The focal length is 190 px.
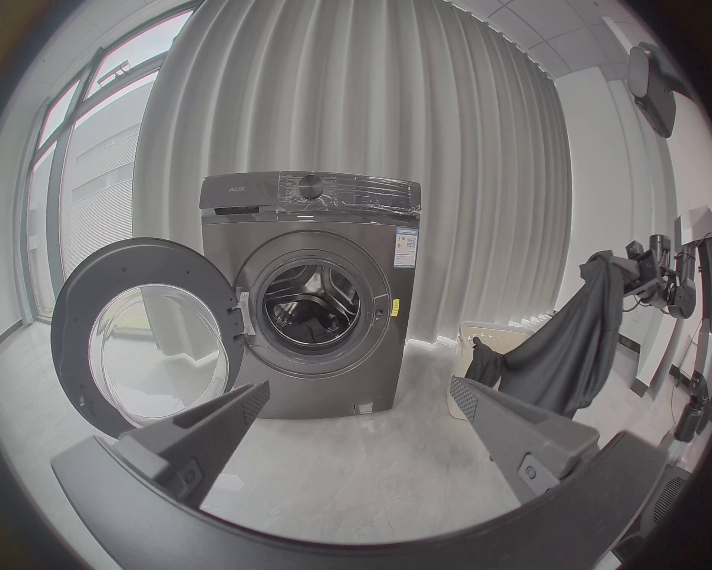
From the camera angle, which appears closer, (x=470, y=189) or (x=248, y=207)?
(x=248, y=207)

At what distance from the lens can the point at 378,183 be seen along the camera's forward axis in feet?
1.506

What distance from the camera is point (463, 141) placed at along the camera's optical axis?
0.864m

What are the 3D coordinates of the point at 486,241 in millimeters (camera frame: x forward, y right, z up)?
(1109, 866, 284)

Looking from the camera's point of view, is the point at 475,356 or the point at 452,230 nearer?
the point at 475,356

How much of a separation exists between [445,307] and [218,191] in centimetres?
128.5

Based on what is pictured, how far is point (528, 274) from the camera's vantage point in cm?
129.9

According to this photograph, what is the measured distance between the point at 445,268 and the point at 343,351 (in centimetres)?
79.8

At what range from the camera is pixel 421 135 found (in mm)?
801

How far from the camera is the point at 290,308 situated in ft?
2.554

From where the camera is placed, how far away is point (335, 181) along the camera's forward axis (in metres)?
0.439

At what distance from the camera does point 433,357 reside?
1079mm

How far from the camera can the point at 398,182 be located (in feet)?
1.541

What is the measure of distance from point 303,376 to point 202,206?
1.874ft

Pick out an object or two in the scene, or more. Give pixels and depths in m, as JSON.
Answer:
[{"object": "drum", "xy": [312, 331], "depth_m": 0.664}]

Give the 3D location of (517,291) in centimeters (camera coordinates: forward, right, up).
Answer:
(128.9, 132.8, -5.3)

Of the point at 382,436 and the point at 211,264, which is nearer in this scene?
the point at 211,264

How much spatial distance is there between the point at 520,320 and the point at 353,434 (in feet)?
5.712
